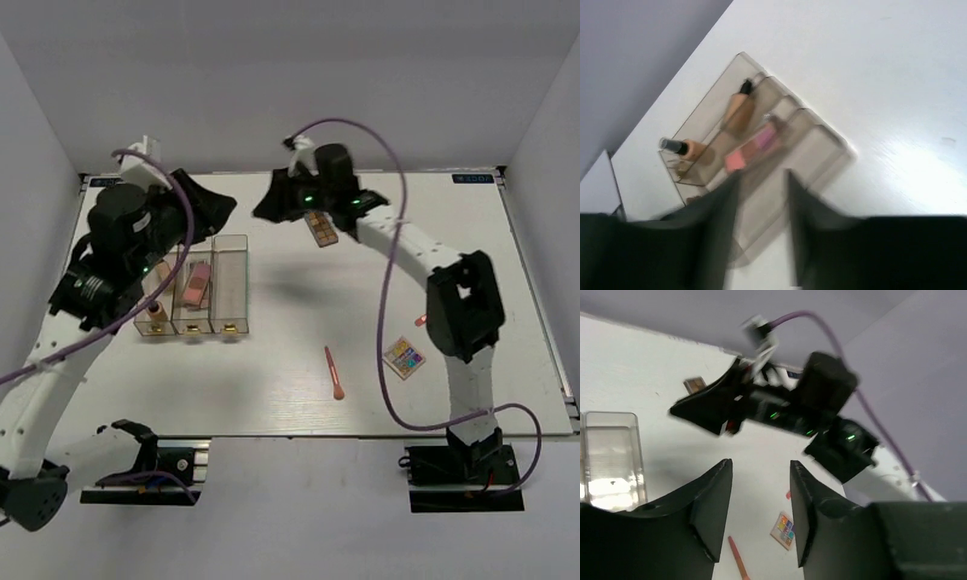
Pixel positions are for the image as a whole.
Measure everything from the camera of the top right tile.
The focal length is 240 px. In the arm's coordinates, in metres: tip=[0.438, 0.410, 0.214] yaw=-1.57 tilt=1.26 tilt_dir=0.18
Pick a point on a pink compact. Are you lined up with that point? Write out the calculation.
Pink compact: at (735, 161)
Where the gripper would land if lowered straight down: (839, 203)
Gap right in the image: about -0.169 m
Gap up in the image: about 0.077 m
Image right, in the arm's axes = (cos(yaw), sin(yaw)) = (cos(-1.57), sin(-1.57)) = (0.001, -1.000)
Image up, in the arm's axes = (-sin(yaw), cos(yaw)) = (1.000, 0.001)
Move = gap right * image right + gap up * image up = -0.169 * (0.001, -1.000) + 0.077 * (1.000, 0.001) = (0.077, 0.169) m
New position = tip + move = (0.438, 0.410) + (0.077, 0.169) = (0.515, 0.579) m
Distance to move = sqrt(0.077^2 + 0.169^2) = 0.186 m
Lined up (within 0.02 m)? 0.186 >= 0.02, so no
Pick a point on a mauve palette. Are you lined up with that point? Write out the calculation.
Mauve palette: at (765, 138)
Where the gripper would land if lowered straight down: (839, 203)
Gap right in the image: about -0.111 m
Gap up in the image: about 0.109 m
Image right, in the arm's axes = (cos(yaw), sin(yaw)) = (cos(-1.57), sin(-1.57)) = (0.001, -1.000)
Image up, in the arm's axes = (-sin(yaw), cos(yaw)) = (1.000, 0.001)
Move = gap right * image right + gap up * image up = -0.111 * (0.001, -1.000) + 0.109 * (1.000, 0.001) = (0.109, 0.111) m
New position = tip + move = (0.438, 0.410) + (0.109, 0.111) = (0.547, 0.521) m
Distance to move = sqrt(0.109^2 + 0.111^2) = 0.156 m
Lined up (within 0.02 m)? 0.156 >= 0.02, so no
